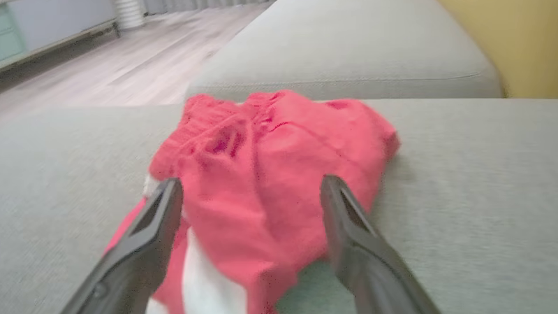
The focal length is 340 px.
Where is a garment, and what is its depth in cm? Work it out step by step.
Location: (251, 152)
Endpoints: (156, 155), (322, 254)
Apparent size = sqrt((322 - 156)^2 + (254 - 155)^2) = 193 px
Physical size: about 10.4 cm
Distance = focal length * physical size / apparent size = 340 * 10.4 / 193 = 18.3 cm
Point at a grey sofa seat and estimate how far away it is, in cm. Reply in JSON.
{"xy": [533, 211], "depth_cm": 20.4}
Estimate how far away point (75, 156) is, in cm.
36.9
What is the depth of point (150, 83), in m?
1.812
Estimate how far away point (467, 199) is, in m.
0.219
